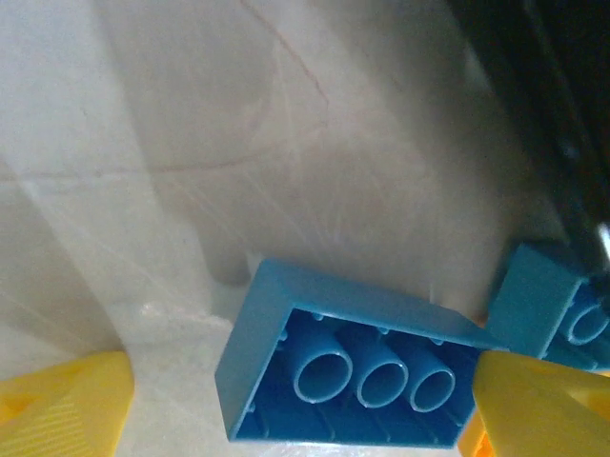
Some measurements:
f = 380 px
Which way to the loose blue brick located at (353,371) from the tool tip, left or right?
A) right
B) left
A)

